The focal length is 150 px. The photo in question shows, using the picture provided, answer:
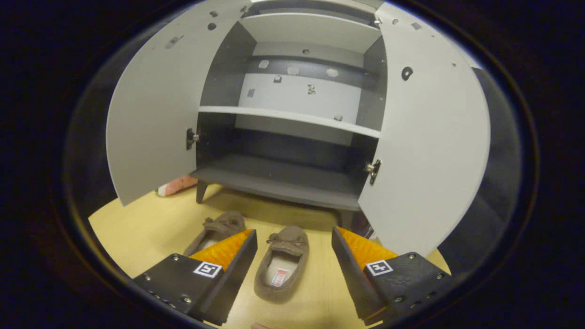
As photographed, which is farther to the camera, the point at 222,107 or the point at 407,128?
the point at 222,107

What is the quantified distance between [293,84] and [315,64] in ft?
0.477

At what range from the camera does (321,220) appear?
0.432m

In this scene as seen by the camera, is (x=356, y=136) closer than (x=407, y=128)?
No

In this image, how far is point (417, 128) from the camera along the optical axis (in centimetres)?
17.5

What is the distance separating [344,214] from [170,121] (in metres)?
0.514

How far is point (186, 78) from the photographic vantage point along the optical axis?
0.221 metres

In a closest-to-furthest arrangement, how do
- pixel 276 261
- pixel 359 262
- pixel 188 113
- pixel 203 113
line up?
pixel 359 262
pixel 276 261
pixel 188 113
pixel 203 113

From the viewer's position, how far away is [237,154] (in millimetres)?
570

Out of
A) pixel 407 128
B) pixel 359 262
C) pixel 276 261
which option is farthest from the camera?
pixel 276 261

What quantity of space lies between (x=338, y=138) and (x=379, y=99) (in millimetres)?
259

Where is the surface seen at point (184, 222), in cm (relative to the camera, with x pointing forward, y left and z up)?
(30.0, 29.1, -17.4)

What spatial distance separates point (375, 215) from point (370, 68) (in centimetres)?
56.2

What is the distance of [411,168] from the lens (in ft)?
0.614

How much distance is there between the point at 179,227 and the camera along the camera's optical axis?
0.906 feet

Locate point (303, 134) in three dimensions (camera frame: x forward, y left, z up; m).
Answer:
(0.578, -0.042, 0.133)

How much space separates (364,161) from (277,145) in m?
0.344

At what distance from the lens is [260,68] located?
51.2 centimetres

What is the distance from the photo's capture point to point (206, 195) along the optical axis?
1.483ft

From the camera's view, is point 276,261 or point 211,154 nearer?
point 276,261

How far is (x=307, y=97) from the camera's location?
1.799 ft

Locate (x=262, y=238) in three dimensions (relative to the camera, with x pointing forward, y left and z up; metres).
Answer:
(0.327, 0.074, -0.205)

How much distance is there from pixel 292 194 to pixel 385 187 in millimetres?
207
